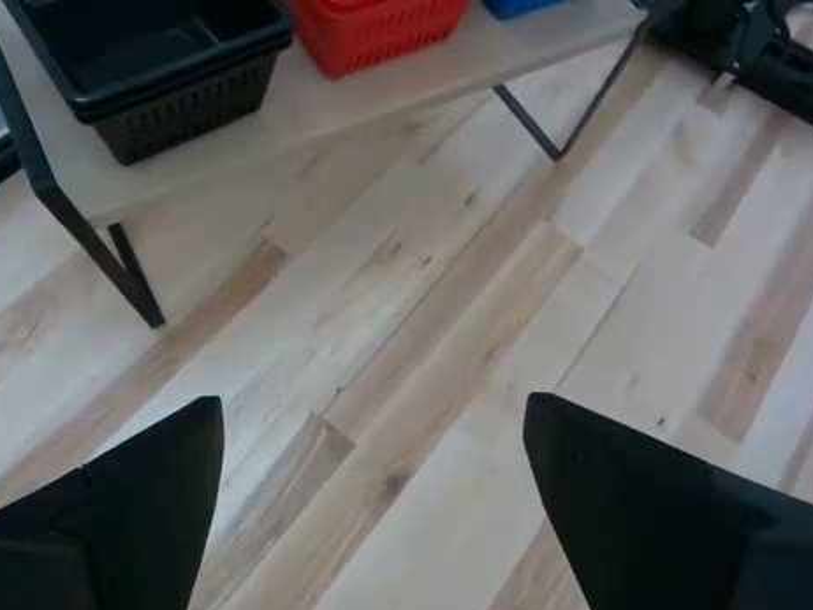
Give the straight-line distance between the red basket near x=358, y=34 and the tool tip.

0.284 m

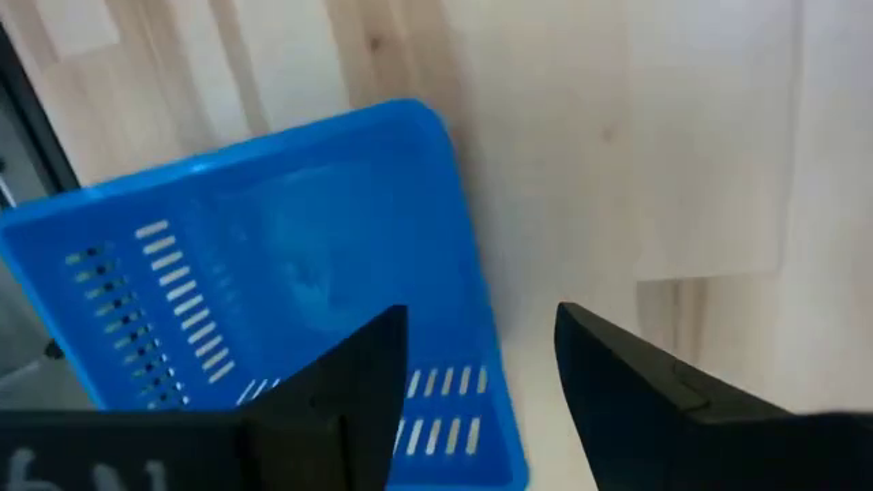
Give the straight-line distance between the blue basket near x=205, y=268 and the tool tip.

0.134 m

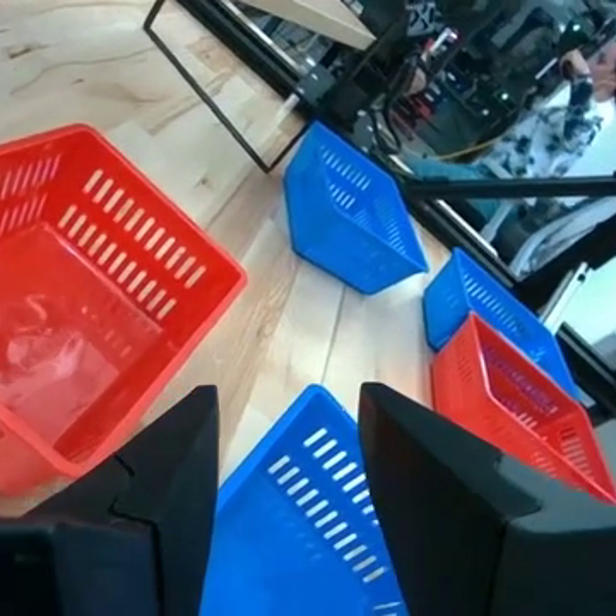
Give the straight-line distance between the blue basket near x=353, y=231 and the tool tip.

0.357 m

